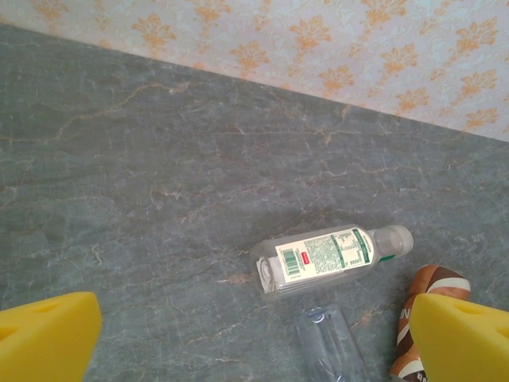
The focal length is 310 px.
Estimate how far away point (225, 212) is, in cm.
39.0
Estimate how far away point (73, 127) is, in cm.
38.7
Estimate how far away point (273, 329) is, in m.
0.345
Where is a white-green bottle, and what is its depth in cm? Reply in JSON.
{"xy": [301, 263], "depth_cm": 31.4}
